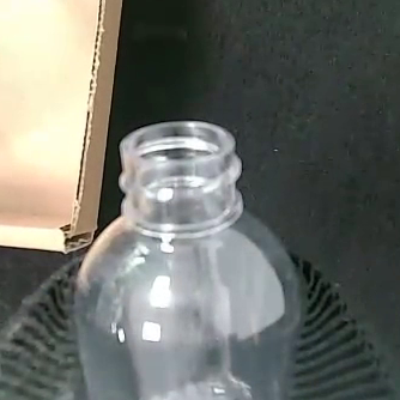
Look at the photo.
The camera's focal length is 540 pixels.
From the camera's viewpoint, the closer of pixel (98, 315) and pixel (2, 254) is pixel (98, 315).
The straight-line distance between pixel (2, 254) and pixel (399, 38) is 18.1cm.
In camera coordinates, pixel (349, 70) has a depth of 22.0cm.
